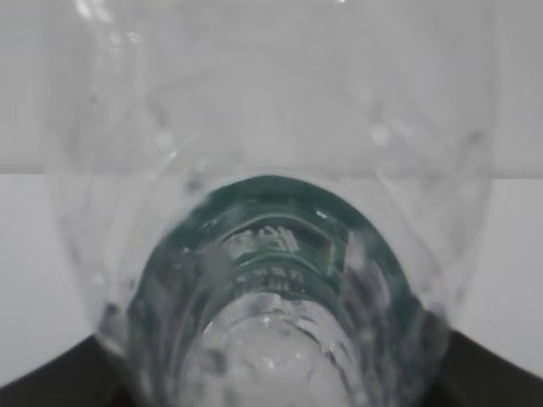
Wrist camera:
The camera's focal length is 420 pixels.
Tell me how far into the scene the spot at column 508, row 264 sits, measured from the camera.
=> 35.6 centimetres from the camera.
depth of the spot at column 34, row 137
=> It's roughly 49.1 centimetres from the lens.
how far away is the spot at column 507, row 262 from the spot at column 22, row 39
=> Around 51.2 centimetres, point to point.
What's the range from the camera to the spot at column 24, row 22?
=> Maybe 42.3 centimetres.
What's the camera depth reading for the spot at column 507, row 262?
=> It's about 35.8 centimetres away.
